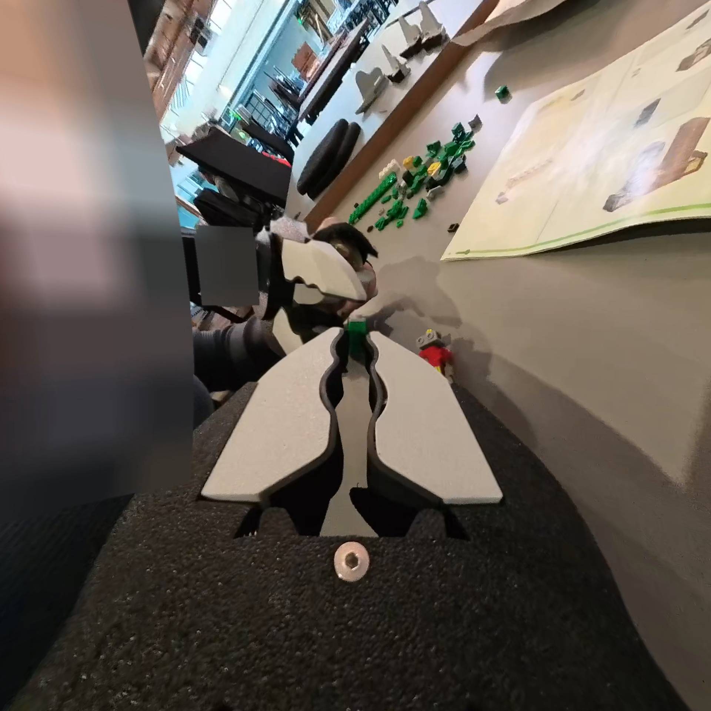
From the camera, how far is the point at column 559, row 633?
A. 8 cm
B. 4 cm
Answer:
B
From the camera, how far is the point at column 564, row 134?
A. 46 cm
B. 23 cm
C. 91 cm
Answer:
B
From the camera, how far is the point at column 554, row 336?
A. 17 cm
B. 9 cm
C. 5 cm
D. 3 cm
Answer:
A
